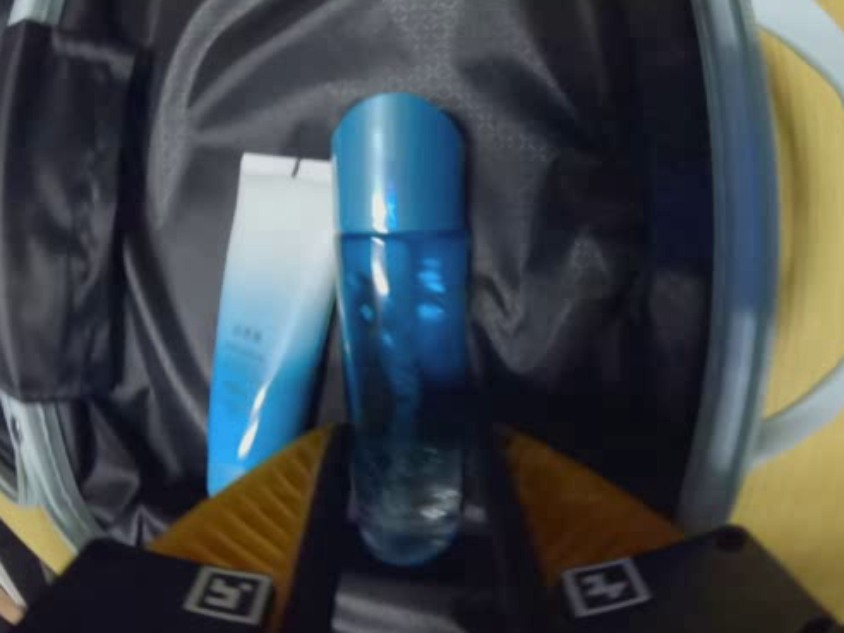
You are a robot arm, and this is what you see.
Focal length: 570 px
Along the viewing direction, how far away is the blue bottle? Reply in plain English.

Close to 13.9 centimetres.

Planning a pinch grasp: is the blue bottle narrower than the 6.4 centimetres finger gap?

yes

